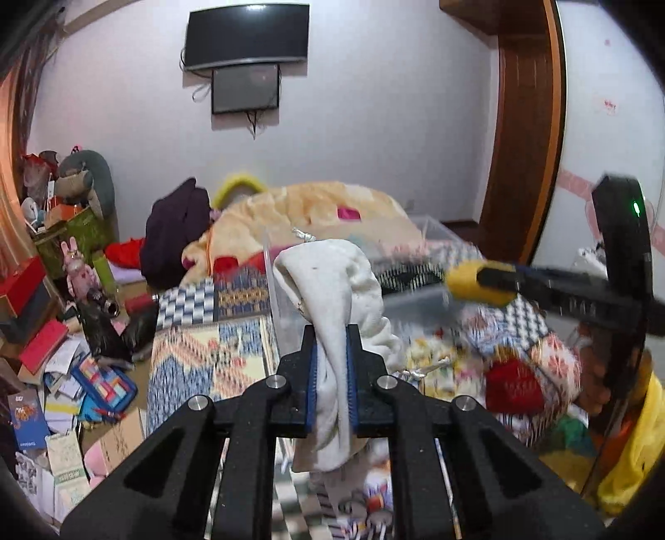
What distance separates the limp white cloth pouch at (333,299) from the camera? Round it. About 0.12 metres.
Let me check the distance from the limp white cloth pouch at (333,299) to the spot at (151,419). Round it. Estimated: 0.23 metres.
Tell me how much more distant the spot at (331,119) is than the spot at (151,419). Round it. Depth difference is 1.28 metres.
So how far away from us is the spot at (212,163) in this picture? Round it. Looks like 1.35 metres.
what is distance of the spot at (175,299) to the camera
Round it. About 0.31 metres from the camera.
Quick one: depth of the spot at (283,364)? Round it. Somewhere near 0.09 metres.
